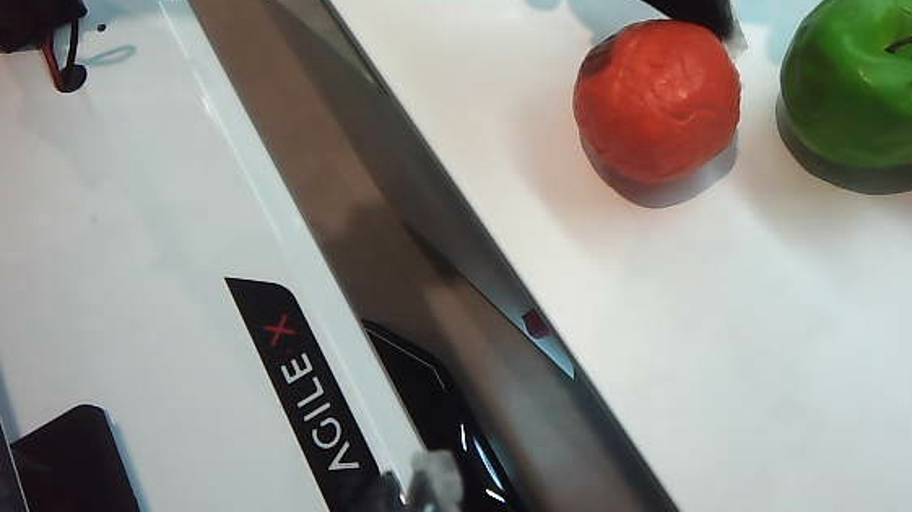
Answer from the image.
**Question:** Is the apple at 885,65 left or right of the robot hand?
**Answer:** Right.

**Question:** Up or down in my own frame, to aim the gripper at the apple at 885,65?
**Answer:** Down.

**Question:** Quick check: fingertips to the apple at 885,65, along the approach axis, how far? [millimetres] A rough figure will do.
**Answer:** 223 mm.

